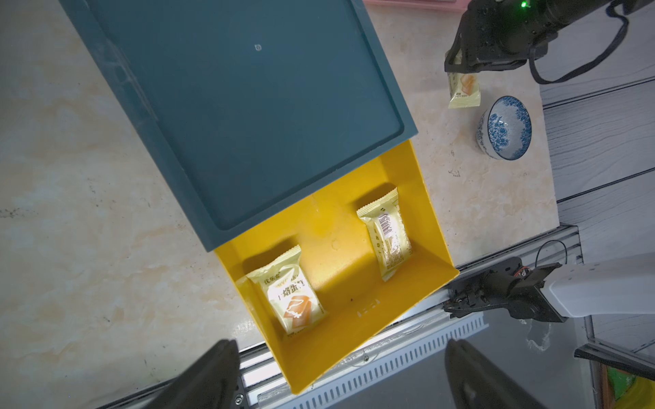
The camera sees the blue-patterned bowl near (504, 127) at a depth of 491 mm.
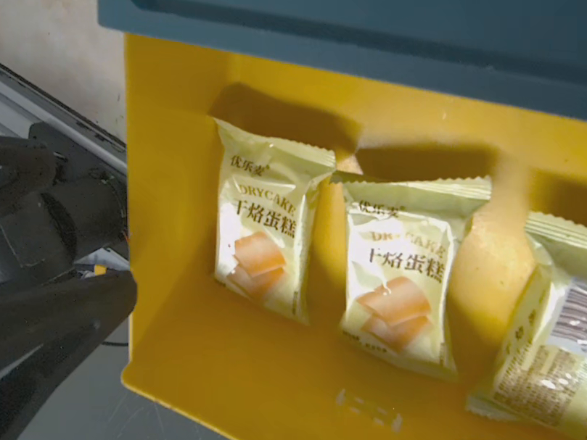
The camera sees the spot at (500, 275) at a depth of 190 mm.
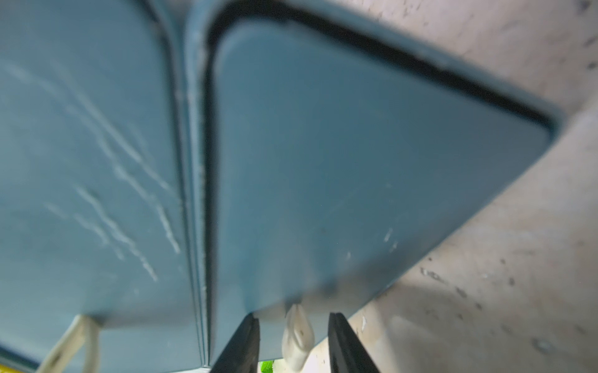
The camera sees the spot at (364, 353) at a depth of 68 mm.
